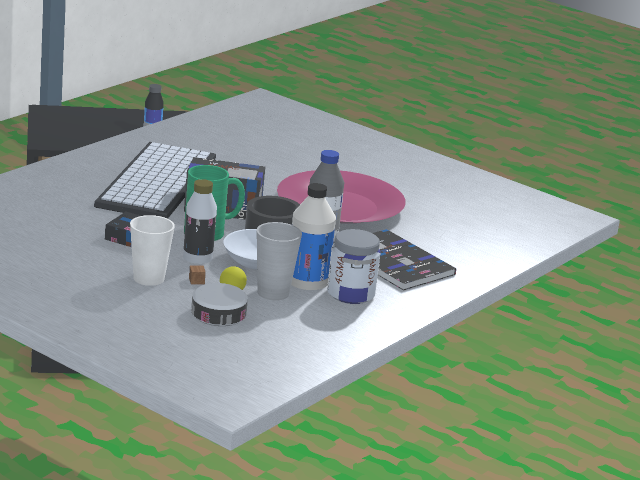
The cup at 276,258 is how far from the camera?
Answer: Around 2.72 metres.
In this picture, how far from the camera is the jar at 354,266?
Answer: Around 2.74 metres.
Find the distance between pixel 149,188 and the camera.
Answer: Around 3.07 metres.
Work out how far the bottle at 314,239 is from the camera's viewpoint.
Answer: Around 2.77 metres.
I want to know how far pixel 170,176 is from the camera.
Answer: Around 3.12 metres.
